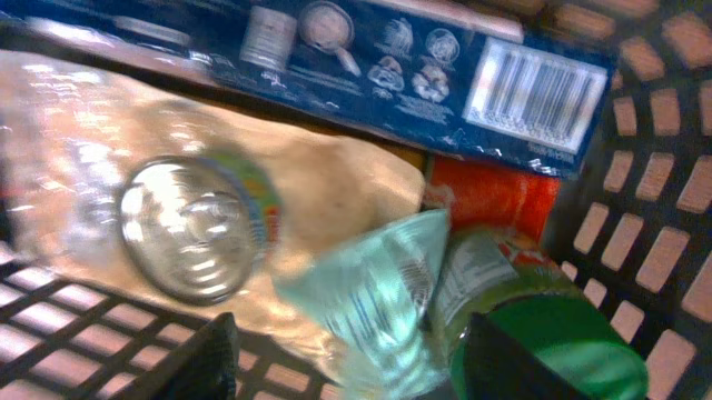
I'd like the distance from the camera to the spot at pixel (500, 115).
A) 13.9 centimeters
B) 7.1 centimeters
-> A)
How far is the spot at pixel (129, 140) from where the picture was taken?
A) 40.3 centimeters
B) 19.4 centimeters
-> B)
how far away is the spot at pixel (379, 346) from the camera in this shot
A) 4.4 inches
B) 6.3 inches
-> B)
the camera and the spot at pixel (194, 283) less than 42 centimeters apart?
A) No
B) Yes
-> B)
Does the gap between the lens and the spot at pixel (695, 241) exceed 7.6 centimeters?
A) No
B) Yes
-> B)
